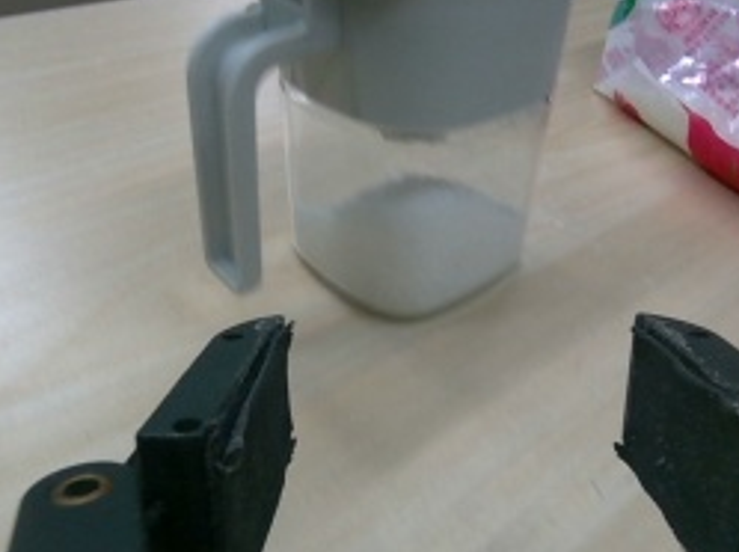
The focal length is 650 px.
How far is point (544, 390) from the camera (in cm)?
19.6
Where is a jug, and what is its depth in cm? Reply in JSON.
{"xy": [411, 43], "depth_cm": 15.3}
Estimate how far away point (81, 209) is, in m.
0.26
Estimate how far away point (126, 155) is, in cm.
28.9
